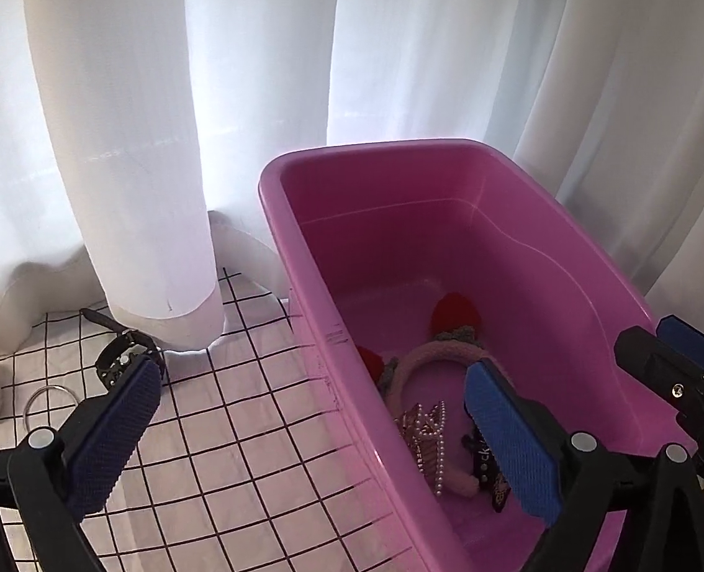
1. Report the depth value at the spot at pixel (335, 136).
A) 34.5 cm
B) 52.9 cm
A) 34.5 cm
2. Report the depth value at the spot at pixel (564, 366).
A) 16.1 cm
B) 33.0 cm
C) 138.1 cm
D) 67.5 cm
B) 33.0 cm
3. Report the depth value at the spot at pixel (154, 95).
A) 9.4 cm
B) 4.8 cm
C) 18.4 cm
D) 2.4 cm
C) 18.4 cm
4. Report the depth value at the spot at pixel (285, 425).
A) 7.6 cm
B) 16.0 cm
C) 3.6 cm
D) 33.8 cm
D) 33.8 cm
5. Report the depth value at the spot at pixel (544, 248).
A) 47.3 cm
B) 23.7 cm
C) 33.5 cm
C) 33.5 cm
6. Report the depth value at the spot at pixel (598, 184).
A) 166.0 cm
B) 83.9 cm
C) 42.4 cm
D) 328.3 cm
C) 42.4 cm
